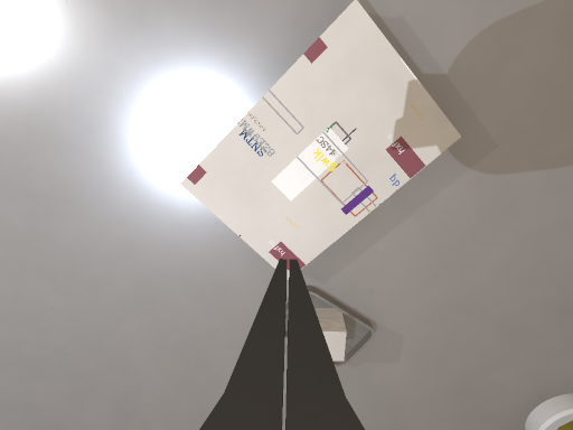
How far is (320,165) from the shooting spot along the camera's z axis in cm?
26.4

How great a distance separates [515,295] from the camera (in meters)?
0.333

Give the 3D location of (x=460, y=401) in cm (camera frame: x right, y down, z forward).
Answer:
(20.6, 22.0, 38.7)

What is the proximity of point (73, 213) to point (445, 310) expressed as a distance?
38.1cm

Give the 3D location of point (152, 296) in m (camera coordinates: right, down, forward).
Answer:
(-0.138, 0.084, 0.339)

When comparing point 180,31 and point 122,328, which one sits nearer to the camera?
point 180,31

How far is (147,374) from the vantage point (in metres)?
0.378

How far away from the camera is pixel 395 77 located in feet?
0.788

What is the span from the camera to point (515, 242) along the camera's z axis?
1.023 feet

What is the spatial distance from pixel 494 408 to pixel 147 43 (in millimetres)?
526

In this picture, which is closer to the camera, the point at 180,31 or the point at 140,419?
the point at 180,31

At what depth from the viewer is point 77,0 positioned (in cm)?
24.5

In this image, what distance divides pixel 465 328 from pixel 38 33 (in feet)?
1.548

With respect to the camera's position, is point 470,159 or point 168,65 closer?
point 168,65

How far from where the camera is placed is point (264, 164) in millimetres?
265

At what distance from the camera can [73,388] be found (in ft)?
1.271

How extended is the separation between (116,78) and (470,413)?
1.693 ft
